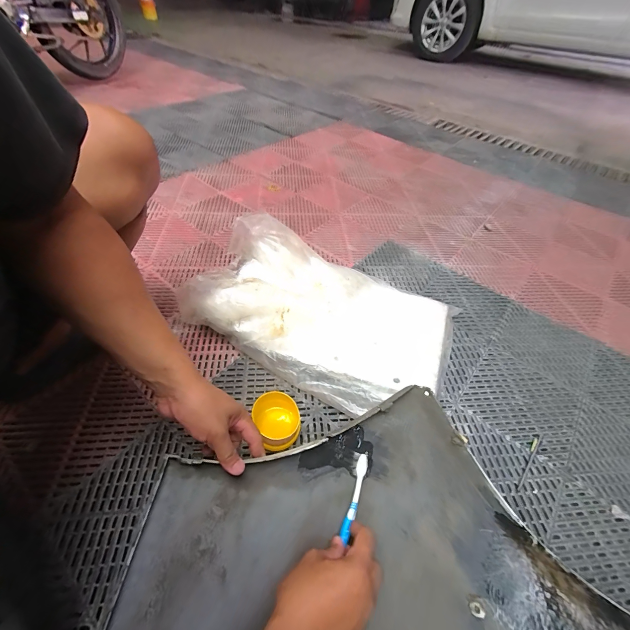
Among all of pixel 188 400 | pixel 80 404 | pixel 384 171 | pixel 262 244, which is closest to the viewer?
pixel 188 400

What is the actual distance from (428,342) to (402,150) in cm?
122.7

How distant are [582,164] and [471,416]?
1.932 meters

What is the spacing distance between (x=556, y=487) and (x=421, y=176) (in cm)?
122.5

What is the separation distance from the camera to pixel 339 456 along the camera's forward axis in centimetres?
44.5

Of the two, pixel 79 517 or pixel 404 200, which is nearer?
pixel 79 517

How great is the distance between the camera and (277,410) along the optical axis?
1.833ft

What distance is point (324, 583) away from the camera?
0.299 meters

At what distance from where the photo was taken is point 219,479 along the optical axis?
38.5cm

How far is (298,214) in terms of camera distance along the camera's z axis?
1.040 meters

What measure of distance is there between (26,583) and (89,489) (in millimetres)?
112

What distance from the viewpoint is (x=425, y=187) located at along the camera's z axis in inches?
48.68

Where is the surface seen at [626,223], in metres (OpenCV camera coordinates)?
(1.195, -0.351, 1.145)

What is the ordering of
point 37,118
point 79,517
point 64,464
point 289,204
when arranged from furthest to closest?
point 289,204 → point 64,464 → point 79,517 → point 37,118

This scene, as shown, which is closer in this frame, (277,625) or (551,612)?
(277,625)

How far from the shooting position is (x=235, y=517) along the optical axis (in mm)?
374

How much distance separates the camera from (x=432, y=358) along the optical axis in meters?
0.615

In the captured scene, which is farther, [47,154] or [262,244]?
[262,244]

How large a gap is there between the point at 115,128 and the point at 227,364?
0.429 meters

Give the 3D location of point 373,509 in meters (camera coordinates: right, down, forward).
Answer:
(0.084, 0.278, 0.428)

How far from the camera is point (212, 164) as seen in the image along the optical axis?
1308mm

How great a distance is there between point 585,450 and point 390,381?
0.385m

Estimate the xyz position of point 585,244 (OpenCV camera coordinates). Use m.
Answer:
(0.984, -0.257, 1.087)
